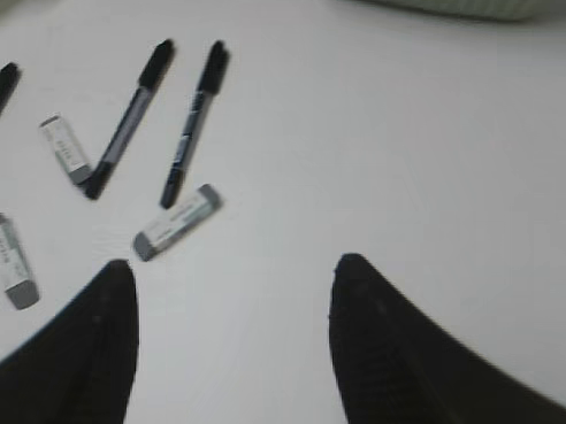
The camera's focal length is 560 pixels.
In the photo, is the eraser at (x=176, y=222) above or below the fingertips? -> Above
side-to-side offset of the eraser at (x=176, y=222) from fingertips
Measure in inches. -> Left by 1.3 inches
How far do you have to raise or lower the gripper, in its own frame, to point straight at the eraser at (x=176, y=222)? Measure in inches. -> Down by 3.5 inches
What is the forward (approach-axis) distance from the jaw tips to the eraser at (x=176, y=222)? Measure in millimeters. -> 204 millimeters
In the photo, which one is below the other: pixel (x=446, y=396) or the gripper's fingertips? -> Pixel (x=446, y=396)
